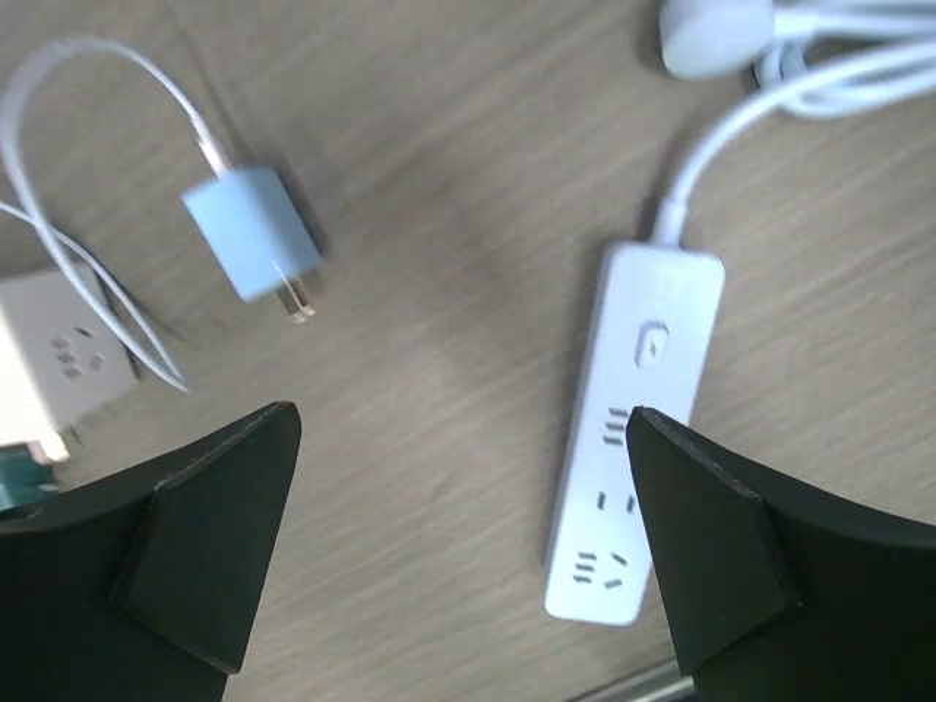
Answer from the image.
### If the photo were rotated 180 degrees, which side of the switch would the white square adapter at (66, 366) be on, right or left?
right

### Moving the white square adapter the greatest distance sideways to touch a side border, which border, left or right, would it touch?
right

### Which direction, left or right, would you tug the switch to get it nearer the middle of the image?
left

